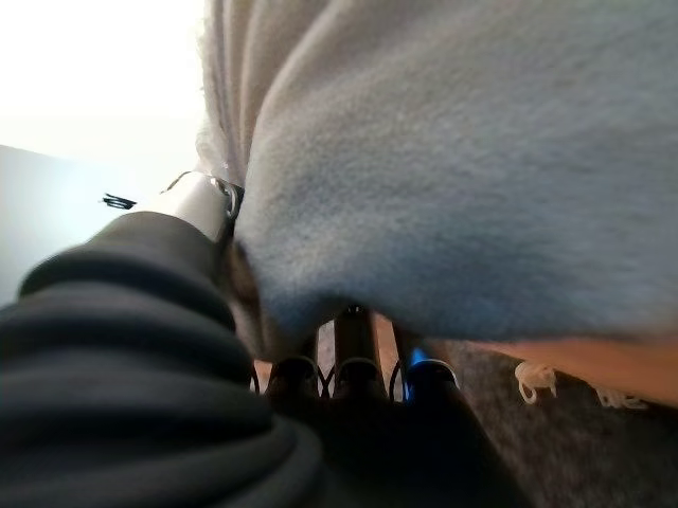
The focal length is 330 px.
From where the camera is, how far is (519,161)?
50 millimetres
